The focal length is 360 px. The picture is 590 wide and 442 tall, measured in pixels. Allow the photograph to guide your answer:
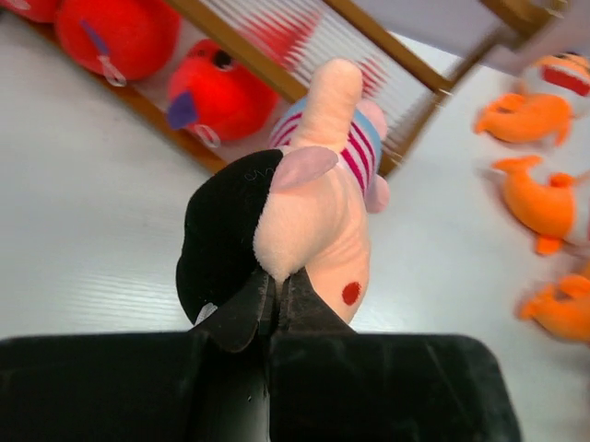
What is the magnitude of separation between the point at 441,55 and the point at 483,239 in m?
0.337

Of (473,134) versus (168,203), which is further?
(473,134)

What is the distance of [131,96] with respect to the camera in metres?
0.409

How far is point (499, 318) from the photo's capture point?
48.8 cm

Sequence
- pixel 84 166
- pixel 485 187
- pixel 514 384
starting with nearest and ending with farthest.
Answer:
1. pixel 84 166
2. pixel 514 384
3. pixel 485 187

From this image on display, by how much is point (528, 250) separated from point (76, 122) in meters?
0.635

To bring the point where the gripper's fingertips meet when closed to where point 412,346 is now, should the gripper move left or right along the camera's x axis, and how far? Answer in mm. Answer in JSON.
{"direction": "right", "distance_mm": 16}

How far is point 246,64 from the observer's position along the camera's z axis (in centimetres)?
30.7

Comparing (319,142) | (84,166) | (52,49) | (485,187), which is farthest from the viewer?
(485,187)

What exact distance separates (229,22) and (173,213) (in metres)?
0.203

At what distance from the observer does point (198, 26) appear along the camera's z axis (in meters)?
0.305

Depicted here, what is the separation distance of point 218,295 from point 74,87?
1.341ft

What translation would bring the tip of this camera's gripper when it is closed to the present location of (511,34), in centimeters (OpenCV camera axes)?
(13.3, -13.1, 6.4)

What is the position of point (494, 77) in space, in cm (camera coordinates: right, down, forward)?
(35.9, -27.1, 65.1)

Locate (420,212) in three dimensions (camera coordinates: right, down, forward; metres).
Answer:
(0.173, -0.020, 0.506)

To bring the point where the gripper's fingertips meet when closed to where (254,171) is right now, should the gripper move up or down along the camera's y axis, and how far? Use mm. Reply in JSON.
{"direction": "up", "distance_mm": 37}

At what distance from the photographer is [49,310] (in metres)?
0.340

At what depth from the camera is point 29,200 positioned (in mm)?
364

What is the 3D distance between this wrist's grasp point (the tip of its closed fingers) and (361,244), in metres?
0.037

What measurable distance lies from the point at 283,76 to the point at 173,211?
7.63 inches

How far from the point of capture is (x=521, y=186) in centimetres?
52.2

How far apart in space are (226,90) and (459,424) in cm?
35.1

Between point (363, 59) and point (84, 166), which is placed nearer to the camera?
point (363, 59)

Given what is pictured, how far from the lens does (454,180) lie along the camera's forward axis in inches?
21.44

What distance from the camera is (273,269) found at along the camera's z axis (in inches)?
4.77

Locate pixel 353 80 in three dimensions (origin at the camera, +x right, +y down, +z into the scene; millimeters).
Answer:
(26, -68, 168)

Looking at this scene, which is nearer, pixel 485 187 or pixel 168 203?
pixel 168 203
